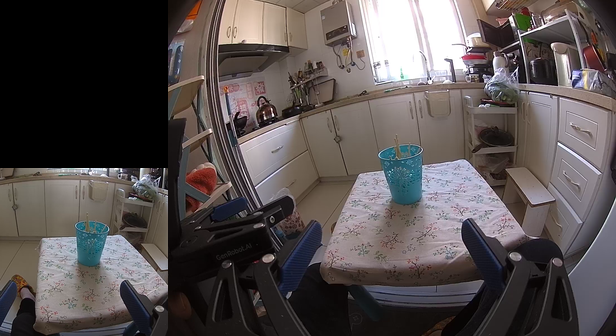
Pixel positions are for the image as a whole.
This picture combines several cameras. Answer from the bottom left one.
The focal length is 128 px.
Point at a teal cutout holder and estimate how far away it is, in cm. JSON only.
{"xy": [92, 244], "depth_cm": 46.8}
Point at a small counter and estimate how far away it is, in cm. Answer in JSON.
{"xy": [89, 297], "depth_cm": 38.3}
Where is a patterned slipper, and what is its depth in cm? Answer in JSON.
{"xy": [23, 285], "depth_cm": 84.2}
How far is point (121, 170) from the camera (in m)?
1.457
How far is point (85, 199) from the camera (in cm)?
128.3
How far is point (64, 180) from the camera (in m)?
1.190
